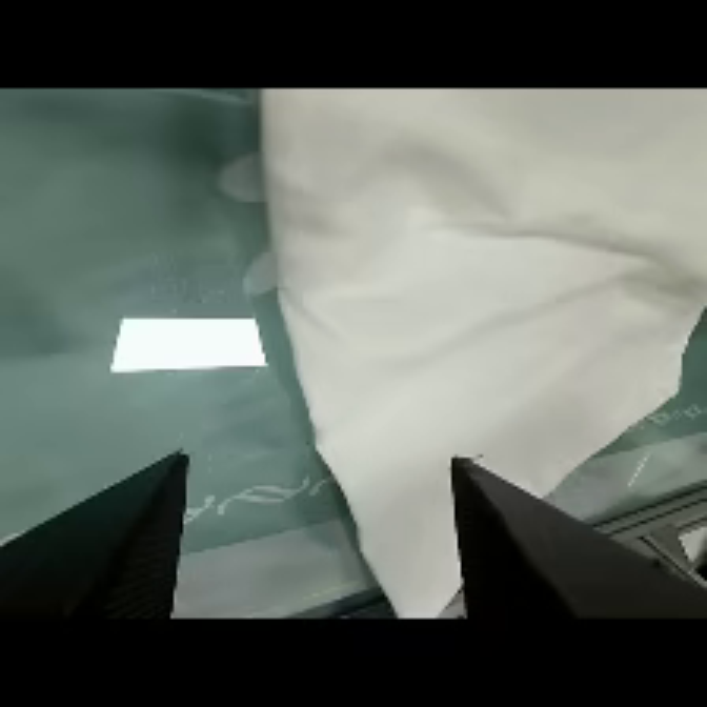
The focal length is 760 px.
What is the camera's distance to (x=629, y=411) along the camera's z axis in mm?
369

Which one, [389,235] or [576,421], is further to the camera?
[576,421]

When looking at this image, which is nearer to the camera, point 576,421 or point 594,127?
point 594,127

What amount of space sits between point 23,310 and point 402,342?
11.7 centimetres

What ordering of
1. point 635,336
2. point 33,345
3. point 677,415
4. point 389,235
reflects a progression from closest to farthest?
point 33,345 → point 389,235 → point 635,336 → point 677,415

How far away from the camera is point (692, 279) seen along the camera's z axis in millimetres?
325

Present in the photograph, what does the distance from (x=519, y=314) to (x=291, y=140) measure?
0.414 ft

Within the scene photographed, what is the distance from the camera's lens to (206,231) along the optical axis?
17.9 cm

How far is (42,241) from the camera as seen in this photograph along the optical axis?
0.519 ft

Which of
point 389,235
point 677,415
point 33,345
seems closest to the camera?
point 33,345

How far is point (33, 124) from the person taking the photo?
0.472ft

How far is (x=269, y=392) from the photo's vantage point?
224mm

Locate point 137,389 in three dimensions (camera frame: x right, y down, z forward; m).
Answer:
(-0.049, 0.006, 0.195)

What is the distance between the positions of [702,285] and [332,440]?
0.630ft

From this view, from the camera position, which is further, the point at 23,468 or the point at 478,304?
the point at 478,304

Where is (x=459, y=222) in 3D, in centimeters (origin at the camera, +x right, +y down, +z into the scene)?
(3.9, -4.3, 22.6)

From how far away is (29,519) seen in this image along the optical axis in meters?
0.203

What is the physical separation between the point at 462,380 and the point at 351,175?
0.106m

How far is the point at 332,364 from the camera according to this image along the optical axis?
230 millimetres

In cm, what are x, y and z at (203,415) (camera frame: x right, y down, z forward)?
(-3.5, 1.4, 21.4)

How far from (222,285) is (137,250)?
0.026 meters

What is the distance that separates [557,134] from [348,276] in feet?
0.255

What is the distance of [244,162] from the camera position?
173mm
